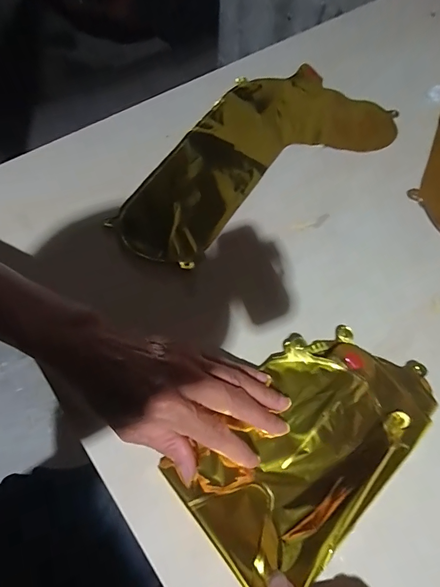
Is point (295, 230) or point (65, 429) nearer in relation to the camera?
point (295, 230)

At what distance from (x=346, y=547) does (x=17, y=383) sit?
45.49 inches

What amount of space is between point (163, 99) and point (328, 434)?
50.2 cm

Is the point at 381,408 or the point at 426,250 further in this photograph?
the point at 426,250

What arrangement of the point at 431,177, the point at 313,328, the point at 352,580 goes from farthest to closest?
the point at 431,177 → the point at 313,328 → the point at 352,580

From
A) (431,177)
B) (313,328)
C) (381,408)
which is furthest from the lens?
(431,177)

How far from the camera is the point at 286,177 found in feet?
1.46

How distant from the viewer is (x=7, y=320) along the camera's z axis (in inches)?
11.19

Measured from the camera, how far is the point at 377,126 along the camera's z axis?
0.49 metres

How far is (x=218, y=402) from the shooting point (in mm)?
277

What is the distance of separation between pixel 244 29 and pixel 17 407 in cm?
138.3

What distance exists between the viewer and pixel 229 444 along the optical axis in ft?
0.89

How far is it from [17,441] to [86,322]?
3.340 ft

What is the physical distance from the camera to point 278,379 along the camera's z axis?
0.32 m

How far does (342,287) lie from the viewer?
38.2cm

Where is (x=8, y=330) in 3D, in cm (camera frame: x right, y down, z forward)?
(-17.2, 3.0, 28.7)

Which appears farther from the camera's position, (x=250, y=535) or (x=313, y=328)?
(x=313, y=328)

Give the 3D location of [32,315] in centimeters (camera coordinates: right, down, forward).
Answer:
(-15.2, 1.8, 28.7)

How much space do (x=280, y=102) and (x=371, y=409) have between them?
43.3 centimetres

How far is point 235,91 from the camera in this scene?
0.53 meters

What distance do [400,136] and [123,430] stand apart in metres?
0.51

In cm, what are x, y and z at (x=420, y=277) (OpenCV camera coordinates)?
(21.7, -1.8, 38.4)

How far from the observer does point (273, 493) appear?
284 millimetres
